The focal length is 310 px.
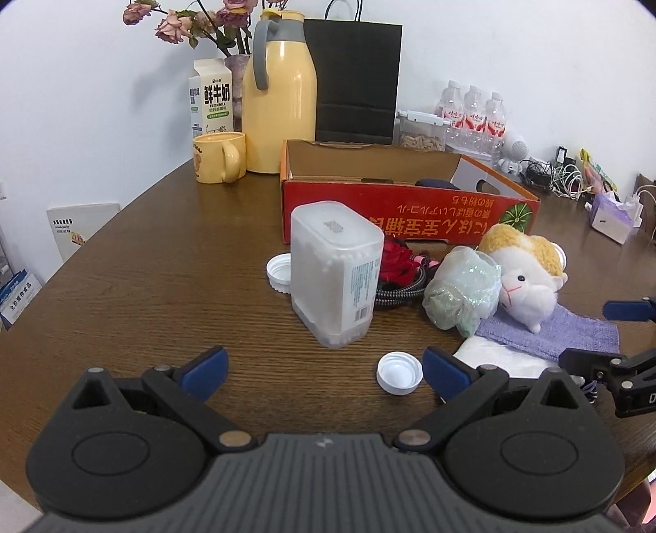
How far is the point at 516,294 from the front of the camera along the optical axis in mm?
204

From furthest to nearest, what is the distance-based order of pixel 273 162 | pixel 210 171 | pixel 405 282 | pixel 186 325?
pixel 273 162 → pixel 210 171 → pixel 405 282 → pixel 186 325

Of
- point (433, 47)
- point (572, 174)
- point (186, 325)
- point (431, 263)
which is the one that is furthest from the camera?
point (572, 174)

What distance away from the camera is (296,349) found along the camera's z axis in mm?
209

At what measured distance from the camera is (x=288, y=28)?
1.307 feet

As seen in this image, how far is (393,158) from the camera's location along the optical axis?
49.7 centimetres

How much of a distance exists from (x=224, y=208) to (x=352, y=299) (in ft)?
0.924

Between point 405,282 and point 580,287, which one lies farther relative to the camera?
point 580,287

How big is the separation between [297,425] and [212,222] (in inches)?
11.10

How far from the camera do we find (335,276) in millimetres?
175

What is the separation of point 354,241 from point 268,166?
1.312ft

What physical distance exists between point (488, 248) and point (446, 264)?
77 millimetres

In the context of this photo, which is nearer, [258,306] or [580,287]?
[258,306]

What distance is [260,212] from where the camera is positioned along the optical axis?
390 mm

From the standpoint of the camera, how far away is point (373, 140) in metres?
0.621

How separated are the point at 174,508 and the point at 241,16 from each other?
65.1 cm

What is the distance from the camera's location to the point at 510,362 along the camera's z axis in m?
0.176

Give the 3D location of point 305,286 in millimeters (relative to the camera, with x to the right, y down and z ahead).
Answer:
(-14, 8, 204)

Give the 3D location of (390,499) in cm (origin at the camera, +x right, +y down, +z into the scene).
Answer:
(1.1, 3.9, 4.2)

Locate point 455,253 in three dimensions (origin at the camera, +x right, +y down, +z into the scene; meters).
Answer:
(0.101, -0.016, 0.224)

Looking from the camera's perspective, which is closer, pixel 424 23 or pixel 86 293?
pixel 86 293

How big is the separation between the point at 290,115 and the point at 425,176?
0.266 m

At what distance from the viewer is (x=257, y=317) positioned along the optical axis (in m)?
0.233
